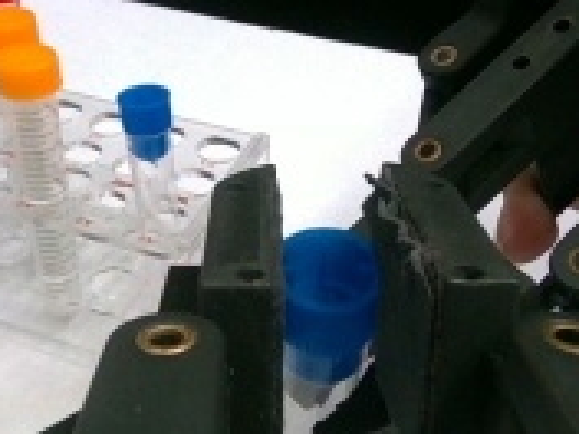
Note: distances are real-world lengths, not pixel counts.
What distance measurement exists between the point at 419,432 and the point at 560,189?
0.314ft

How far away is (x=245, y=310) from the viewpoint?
0.253 ft

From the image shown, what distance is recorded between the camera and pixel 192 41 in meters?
0.510

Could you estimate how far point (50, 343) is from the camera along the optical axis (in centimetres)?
28.7

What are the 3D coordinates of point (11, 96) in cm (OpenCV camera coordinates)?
(-8.9, -3.8, 22.3)

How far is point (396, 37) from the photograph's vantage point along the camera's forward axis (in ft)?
2.956

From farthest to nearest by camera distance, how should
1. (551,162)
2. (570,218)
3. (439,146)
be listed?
(570,218), (551,162), (439,146)

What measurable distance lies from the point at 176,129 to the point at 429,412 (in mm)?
229

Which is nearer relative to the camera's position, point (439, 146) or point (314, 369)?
point (314, 369)

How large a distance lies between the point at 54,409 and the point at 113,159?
0.317 ft

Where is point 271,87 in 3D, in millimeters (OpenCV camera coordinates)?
(-12, -85, 464)

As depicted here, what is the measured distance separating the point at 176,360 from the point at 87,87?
41.3 centimetres

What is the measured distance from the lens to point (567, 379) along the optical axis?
0.065 m

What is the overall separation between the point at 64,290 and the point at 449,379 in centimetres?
22.7

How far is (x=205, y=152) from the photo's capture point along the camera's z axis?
28.8 centimetres

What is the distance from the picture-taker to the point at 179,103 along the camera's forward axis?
0.440 m

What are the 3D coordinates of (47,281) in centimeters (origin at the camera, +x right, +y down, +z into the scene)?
(-9.5, 2.5, 27.5)

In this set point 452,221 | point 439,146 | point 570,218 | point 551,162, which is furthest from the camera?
point 570,218

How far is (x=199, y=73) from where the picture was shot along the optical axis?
472 millimetres

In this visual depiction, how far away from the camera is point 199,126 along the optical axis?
11.58 inches

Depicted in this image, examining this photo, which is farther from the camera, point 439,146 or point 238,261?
point 439,146

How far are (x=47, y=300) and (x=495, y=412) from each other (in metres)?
0.240

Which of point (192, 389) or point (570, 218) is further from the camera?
point (570, 218)
